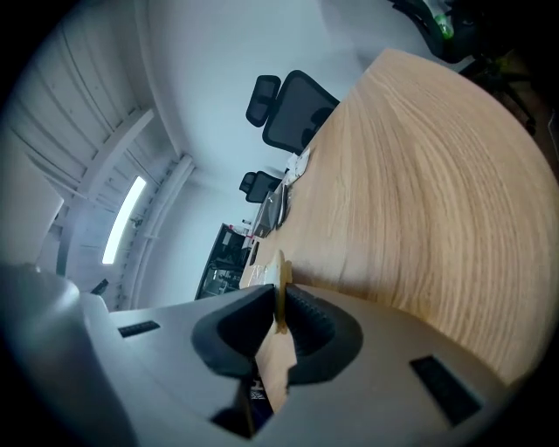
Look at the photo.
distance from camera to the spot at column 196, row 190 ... 239 centimeters
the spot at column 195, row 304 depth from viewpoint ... 6 centimeters
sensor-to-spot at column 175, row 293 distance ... 222 centimeters
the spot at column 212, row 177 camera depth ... 265 centimeters
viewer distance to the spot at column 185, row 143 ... 185 centimeters
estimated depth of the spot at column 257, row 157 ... 183 centimeters
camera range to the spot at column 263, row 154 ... 175 centimeters
